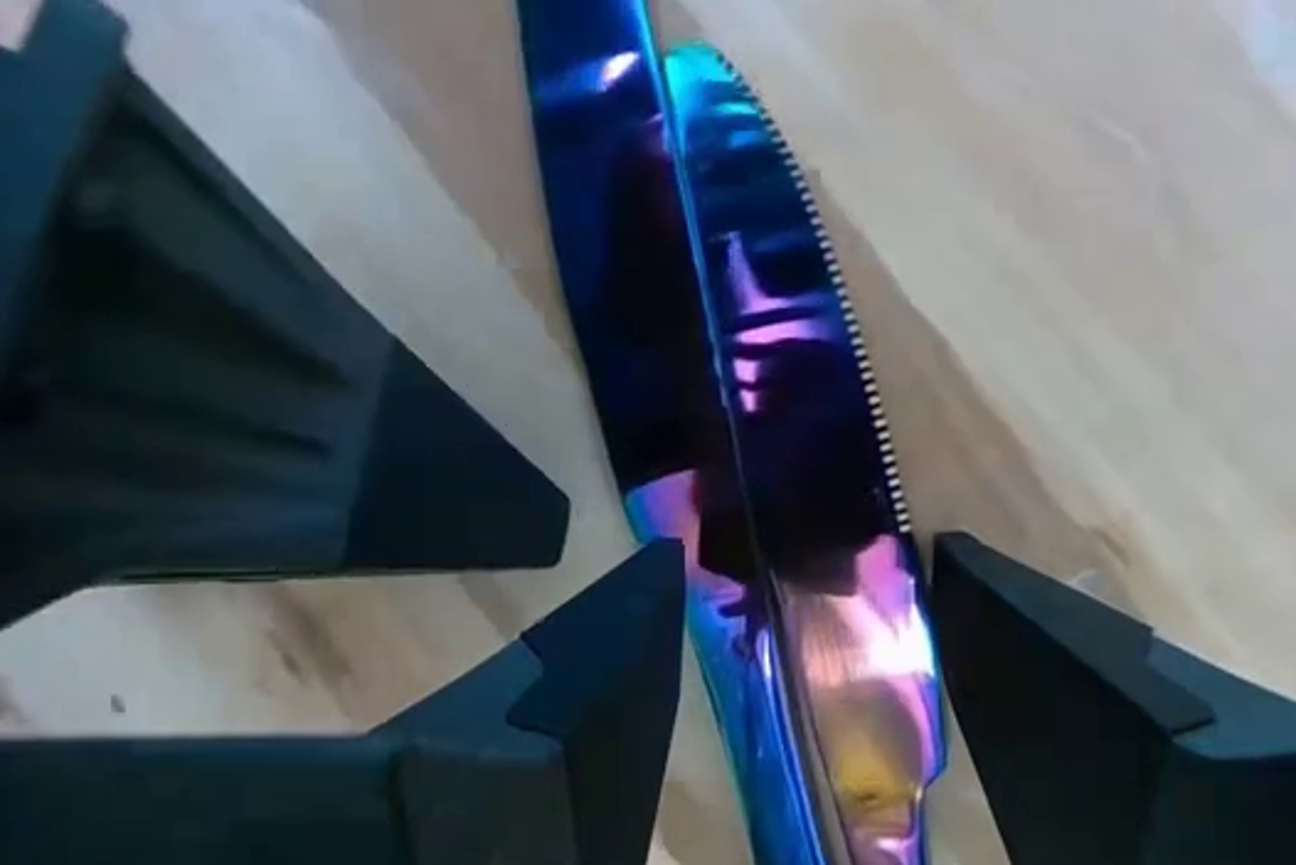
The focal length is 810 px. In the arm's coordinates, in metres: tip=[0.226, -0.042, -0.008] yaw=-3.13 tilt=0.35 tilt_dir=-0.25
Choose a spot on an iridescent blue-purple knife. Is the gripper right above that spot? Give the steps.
Iridescent blue-purple knife: at (696, 255)
Where the gripper would land: (818, 575)
Error right in the picture: about -0.018 m
Error up in the picture: about 0.042 m
Picture right, in the arm's axes = (cos(yaw), sin(yaw)) = (cos(-3.13), sin(-3.13)) = (-1.000, -0.012)
Picture up, in the arm's axes = (-sin(yaw), cos(yaw)) = (0.012, -1.000)
Move = error right * picture right + error up * picture up = -0.018 * (-1.000, -0.012) + 0.042 * (0.012, -1.000) = (0.019, -0.042) m
Goal = tip + move = (0.226, -0.042) + (0.019, -0.042) = (0.245, -0.084) m
Distance to move = sqrt(0.019^2 + (-0.042)^2) = 0.046 m
Lined up (within 0.02 m)? 0.046 >= 0.02, so no
